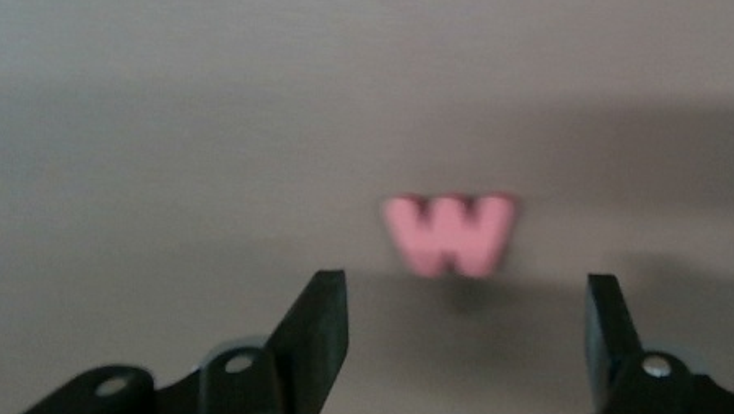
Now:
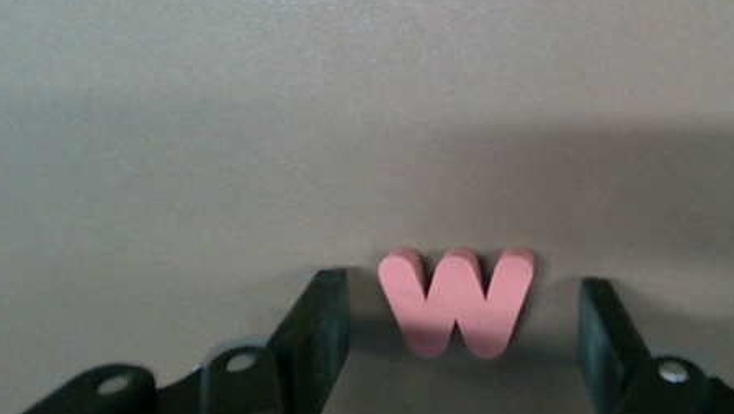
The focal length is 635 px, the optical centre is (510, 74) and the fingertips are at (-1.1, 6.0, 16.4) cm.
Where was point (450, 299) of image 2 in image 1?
[443, 232]
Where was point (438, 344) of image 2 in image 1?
[435, 266]
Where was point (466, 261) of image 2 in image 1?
[458, 201]
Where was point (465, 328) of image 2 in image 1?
[455, 254]
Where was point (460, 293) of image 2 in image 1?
[451, 227]
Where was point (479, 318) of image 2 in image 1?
[469, 245]
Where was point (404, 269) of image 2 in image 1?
[403, 207]
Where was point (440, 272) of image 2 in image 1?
[435, 210]
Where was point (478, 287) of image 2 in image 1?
[467, 221]
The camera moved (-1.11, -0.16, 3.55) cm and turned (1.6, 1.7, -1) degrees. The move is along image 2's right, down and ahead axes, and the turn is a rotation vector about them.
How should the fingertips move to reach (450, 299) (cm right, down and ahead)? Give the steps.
In image 1: (443, 232)
Lens distortion: small
With the camera's turn undone = (443, 232) rotated by (-1.6, -1.7, 1) degrees = (420, 250)
Parallax in y = 250 - 299 = -49 px
Pixels from centre = 250 - 74 = 176 px
Depth = (focal length * move down - pixels from centre * move ahead) / parallax = (635 * (-0.16) - 176 * 3.55) / (-49) = (-101.6 - 624.8) / (-49) = -726.4 / (-49) = 14.8 cm
Right of the camera = (x - centre x) * depth / focal length = (450 - 510) * 14.8 / 635 = -1.4 cm
Down from the camera = (y - centre y) * depth / focal length = (299 - 74) * 14.8 / 635 = 5.2 cm
From the fingertips = (right, down, depth) - fingertips = (-1.4, 5.2, 14.8) - (-1.1, 6.0, 16.4) = (-0.3, -0.8, -1.6) cm
Between the fingers? yes
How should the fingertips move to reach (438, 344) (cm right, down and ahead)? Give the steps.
In image 1: (435, 266)
Lens distortion: small
With the camera's turn undone = (435, 266) rotated by (-1.6, -1.7, 1) degrees = (412, 285)
Parallax in y = 285 - 344 = -59 px
Pixels from centre = 285 - 74 = 211 px
Depth = (focal length * move down - pixels from centre * move ahead) / parallax = (635 * (-0.16) - 211 * 3.55) / (-59) = (-101.6 - 749.05) / (-59) = -850.65 / (-59) = 14.4 cm
Right of the camera = (x - centre x) * depth / focal length = (438 - 510) * 14.4 / 635 = -1.6 cm
Down from the camera = (y - centre y) * depth / focal length = (344 - 74) * 14.4 / 635 = 6.1 cm
From the fingertips = (right, down, depth) - fingertips = (-1.6, 6.1, 14.4) - (-1.1, 6.0, 16.4) = (-0.5, 0.1, -2.0) cm
Between the fingers? yes
